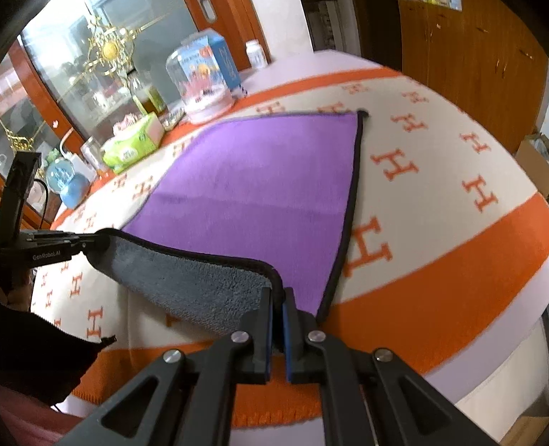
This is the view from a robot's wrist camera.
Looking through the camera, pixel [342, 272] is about 0.170 m away.
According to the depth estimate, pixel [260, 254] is 0.194 m from the camera.
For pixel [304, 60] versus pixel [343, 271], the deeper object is pixel [304, 60].
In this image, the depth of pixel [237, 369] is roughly 0.059 m.
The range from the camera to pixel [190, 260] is 0.155 m.
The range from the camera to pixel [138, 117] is 0.465 m.
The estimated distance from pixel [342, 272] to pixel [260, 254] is 0.073 m.
